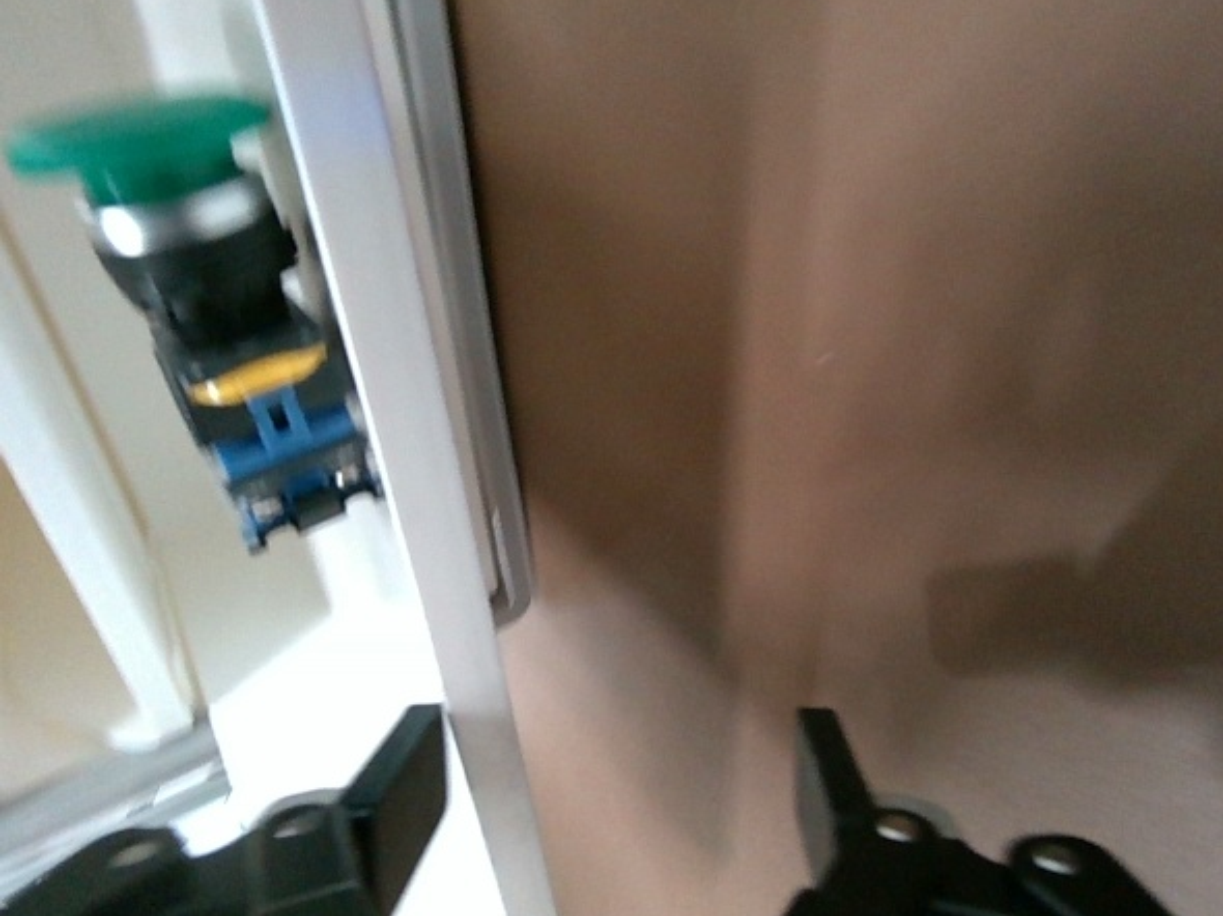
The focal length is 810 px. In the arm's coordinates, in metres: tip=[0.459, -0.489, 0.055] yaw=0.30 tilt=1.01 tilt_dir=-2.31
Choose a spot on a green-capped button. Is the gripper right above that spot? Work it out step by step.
Green-capped button: at (139, 150)
Spot straight below the gripper: (830, 642)
Gap right in the image ~ -0.113 m
Gap up in the image ~ 0.111 m
Image right, in the arm's axes = (cos(yaw), sin(yaw)) = (cos(0.30), sin(0.30)) = (0.955, 0.296)
Image up, in the arm's axes = (-sin(yaw), cos(yaw)) = (-0.296, 0.955)
Move = gap right * image right + gap up * image up = -0.113 * (0.955, 0.296) + 0.111 * (-0.296, 0.955) = (-0.141, 0.073) m
New position = tip + move = (0.459, -0.489) + (-0.141, 0.073) = (0.318, -0.416) m
Distance to move = sqrt((-0.141)**2 + 0.073**2) = 0.159 m
Lined up (within 0.02 m)? 0.159 >= 0.02, so no
